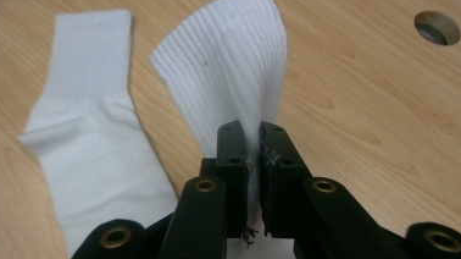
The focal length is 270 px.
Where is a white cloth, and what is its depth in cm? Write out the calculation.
Location: (83, 136)
Edge pixels: (26, 144), (136, 117)
Apparent span = √((136 - 26)² + (144 - 117)²) = 113 px
Physical span ≈ 8.5 cm
Distance from the camera = focal length × physical span / apparent span = 270 × 8.5 / 113 = 20.3 cm
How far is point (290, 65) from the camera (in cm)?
25.7
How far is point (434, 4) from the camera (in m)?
0.304
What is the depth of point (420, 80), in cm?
25.9
